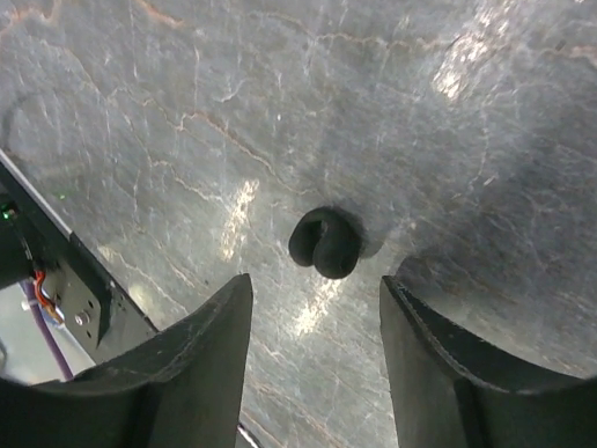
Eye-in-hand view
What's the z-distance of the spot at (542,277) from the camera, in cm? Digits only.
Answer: 11.7
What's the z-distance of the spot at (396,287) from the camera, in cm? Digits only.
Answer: 12.7
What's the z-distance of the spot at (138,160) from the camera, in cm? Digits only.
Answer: 22.3
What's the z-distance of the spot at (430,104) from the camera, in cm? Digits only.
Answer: 11.8
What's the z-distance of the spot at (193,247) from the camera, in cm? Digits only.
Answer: 22.1
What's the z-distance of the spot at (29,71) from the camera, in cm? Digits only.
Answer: 26.2
